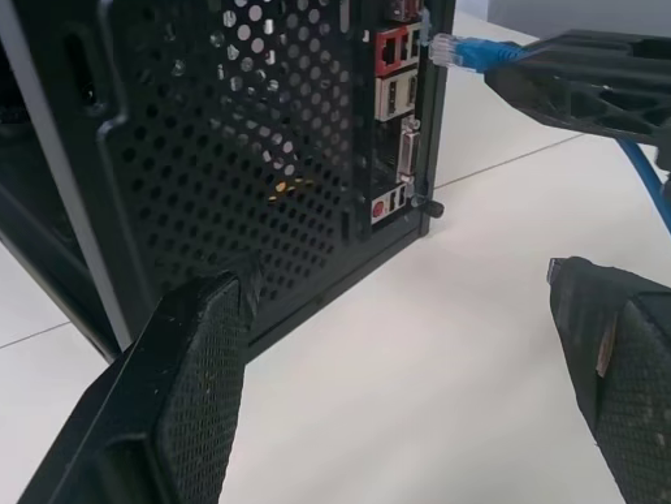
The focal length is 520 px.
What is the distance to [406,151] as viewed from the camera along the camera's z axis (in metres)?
0.270

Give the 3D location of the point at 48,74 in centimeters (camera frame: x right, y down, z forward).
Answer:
(-7.4, -4.6, 13.3)

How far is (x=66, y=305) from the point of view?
0.863ft

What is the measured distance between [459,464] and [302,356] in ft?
0.286

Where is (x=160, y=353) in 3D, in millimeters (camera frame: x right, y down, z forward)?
(-23, 13, 70)

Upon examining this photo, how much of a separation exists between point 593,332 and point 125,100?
135 millimetres

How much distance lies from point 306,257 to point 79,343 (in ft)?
0.391

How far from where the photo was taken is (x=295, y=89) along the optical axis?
194 millimetres

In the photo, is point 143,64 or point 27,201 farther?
point 27,201

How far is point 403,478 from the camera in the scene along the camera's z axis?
199 millimetres

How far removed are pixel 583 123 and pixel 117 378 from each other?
15.7 cm

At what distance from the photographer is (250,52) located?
0.172 m

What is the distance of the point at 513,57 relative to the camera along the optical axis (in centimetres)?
18.2

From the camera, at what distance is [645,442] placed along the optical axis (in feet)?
0.223

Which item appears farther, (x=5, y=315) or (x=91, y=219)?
(x=5, y=315)

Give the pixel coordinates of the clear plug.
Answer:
(457, 50)

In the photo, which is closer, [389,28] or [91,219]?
[91,219]

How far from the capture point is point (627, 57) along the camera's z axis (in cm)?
15.4
